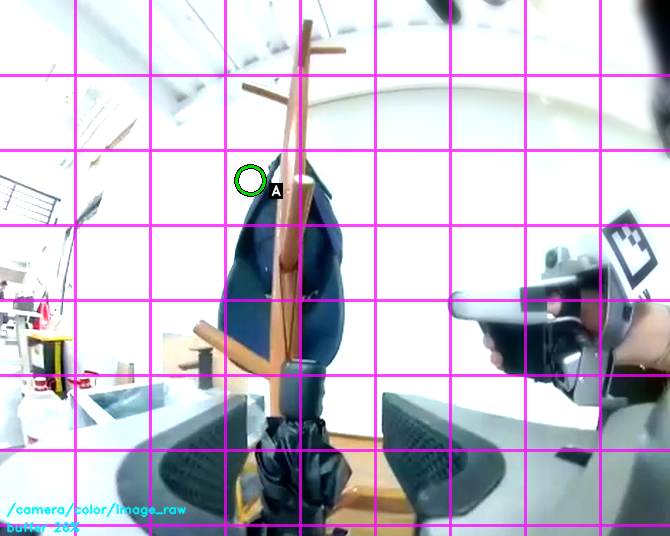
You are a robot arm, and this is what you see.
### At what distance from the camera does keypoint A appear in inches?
42.7

